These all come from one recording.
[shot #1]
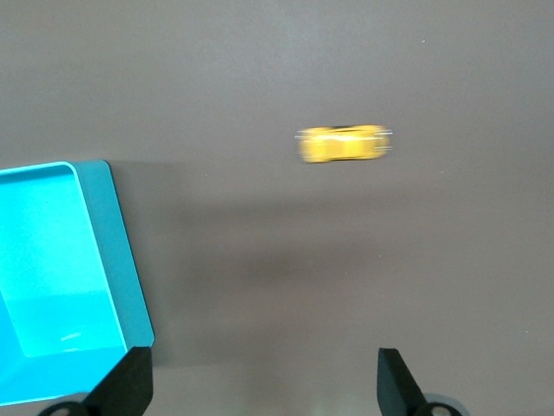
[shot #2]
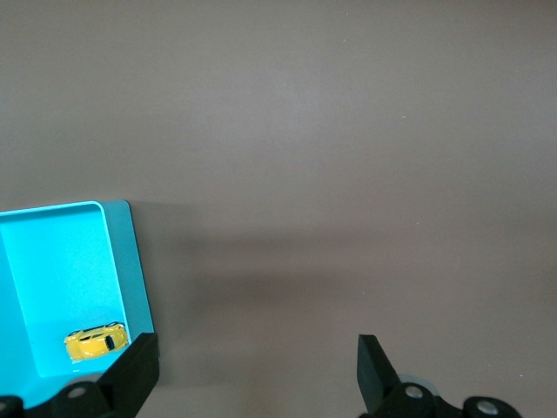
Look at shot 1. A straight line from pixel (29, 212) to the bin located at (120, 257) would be 17 cm long.
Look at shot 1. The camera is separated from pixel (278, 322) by 62 cm.
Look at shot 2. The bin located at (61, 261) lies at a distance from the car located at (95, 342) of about 15 cm.
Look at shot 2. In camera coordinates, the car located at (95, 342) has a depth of 56 cm.
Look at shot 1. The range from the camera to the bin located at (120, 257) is 55 cm.
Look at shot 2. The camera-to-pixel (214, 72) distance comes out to 53 cm.
